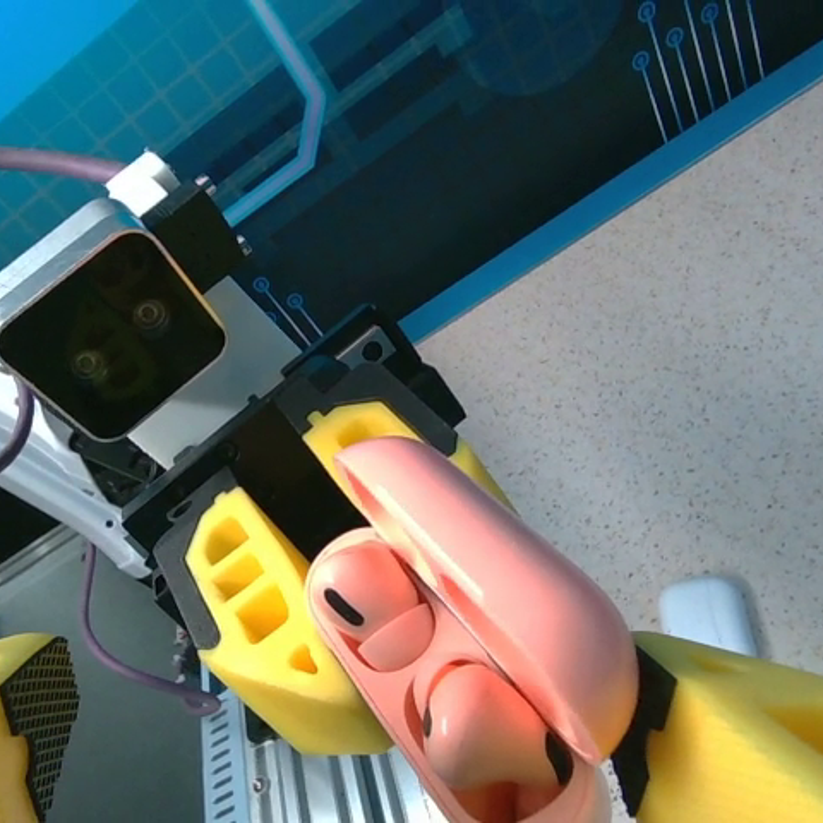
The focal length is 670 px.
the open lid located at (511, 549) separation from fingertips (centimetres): 3.0
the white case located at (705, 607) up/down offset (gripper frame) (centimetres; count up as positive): -19.0
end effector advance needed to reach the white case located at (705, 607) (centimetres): 22.3
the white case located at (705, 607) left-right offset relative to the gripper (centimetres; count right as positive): +21.4
